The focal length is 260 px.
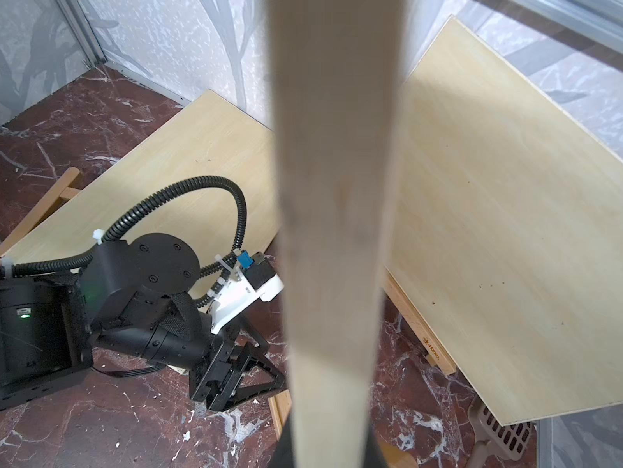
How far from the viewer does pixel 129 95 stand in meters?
0.615

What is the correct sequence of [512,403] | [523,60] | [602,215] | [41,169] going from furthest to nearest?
1. [41,169]
2. [512,403]
3. [523,60]
4. [602,215]

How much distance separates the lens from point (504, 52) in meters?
0.327

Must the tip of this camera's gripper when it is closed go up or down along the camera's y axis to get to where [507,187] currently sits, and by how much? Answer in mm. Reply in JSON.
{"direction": "up", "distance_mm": 105}

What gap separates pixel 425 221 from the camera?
1.260 ft

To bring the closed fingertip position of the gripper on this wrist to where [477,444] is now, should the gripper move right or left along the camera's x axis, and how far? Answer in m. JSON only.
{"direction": "right", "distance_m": 0.035}

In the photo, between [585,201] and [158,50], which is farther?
[158,50]

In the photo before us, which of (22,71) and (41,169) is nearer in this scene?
(41,169)

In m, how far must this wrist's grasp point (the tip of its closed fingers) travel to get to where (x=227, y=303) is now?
0.217

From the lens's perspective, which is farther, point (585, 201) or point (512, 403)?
point (512, 403)

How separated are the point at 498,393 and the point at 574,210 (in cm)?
26.3

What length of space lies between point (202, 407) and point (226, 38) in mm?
578

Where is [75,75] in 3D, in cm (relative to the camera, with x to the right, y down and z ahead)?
(-56.4, -35.4, 66.1)

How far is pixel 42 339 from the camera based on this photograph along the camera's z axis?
0.206 meters

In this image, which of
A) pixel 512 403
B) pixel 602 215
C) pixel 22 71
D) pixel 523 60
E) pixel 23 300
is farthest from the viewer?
pixel 22 71

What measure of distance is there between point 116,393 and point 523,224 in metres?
0.577

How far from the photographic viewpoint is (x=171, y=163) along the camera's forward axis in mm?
504

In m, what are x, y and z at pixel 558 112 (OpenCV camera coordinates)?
(0.269, -0.123, 0.271)

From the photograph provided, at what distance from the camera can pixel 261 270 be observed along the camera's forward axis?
29.5 centimetres

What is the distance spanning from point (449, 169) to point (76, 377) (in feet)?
1.438

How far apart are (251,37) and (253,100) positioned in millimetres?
116

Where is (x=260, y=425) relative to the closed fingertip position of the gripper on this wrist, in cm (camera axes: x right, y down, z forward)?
(-7.8, 20.6, 28.7)

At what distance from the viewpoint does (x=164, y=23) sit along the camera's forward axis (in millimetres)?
530

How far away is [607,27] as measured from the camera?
24.9cm

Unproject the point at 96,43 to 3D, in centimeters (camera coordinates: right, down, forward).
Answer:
(-50.3, -41.5, 64.5)

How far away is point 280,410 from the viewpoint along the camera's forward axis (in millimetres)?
374

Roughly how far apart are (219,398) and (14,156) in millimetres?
692
